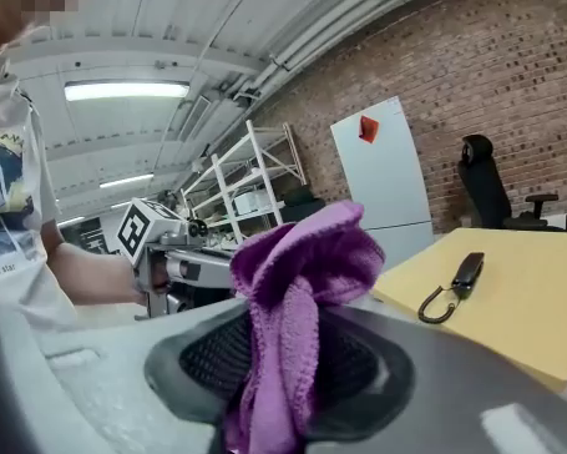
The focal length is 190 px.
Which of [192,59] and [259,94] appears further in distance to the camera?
[259,94]

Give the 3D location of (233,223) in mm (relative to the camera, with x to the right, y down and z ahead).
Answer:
(-689, -38, 2556)

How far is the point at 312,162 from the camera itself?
215.3 centimetres

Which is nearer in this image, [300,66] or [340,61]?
[340,61]

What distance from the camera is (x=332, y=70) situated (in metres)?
1.569

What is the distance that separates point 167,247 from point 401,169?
127.9cm

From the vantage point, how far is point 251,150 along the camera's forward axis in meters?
2.326

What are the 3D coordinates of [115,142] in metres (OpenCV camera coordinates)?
(-2.700, -1.289, 2.217)

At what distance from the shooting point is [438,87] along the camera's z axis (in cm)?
103.8

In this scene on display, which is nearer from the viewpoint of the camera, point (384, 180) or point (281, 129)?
point (384, 180)

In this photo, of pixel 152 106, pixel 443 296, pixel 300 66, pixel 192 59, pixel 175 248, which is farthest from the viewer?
pixel 152 106

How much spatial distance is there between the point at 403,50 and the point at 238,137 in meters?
2.554

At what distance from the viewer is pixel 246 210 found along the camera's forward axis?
2322mm

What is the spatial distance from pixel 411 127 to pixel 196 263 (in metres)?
1.876

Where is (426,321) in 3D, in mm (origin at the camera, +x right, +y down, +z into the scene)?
(325, 221, 353)

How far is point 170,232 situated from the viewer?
0.694 feet

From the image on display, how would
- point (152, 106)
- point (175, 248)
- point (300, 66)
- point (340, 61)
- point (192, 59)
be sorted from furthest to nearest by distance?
point (152, 106), point (300, 66), point (340, 61), point (192, 59), point (175, 248)

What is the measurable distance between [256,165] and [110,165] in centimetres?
313.9

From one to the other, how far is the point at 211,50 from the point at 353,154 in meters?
1.800

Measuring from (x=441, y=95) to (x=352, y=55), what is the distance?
3.087 feet

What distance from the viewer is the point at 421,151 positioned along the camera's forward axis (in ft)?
4.395

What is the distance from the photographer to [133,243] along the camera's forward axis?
19.1 centimetres

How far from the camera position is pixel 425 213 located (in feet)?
3.399
